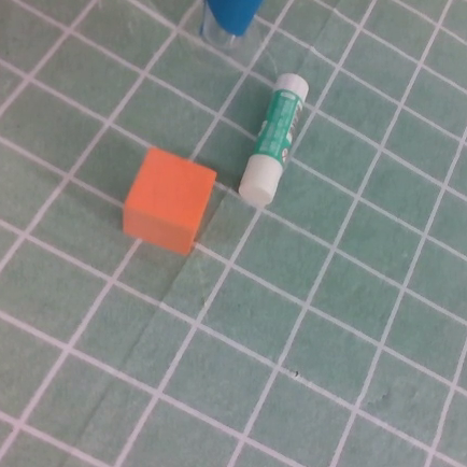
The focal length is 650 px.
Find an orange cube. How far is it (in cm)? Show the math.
Location: (172, 187)
Opposite edges: (151, 243), (182, 158)
Apparent span = √((182 − 151)² + (243 − 158)²) = 90 px
Physical span ≈ 4.8 cm
Distance = focal length × physical span / apparent span = 650 × 4.8 / 90 = 34.7 cm
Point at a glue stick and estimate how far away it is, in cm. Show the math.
Location: (258, 184)
Opposite edges: (259, 134), (291, 145)
Apparent span = √((291 − 259)² + (145 − 134)²) = 34 px
Physical span ≈ 1.9 cm
Distance = focal length × physical span / apparent span = 650 × 1.9 / 34 = 36.3 cm
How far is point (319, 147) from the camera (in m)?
0.41
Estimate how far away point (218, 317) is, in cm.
34.8
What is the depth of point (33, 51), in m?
0.37
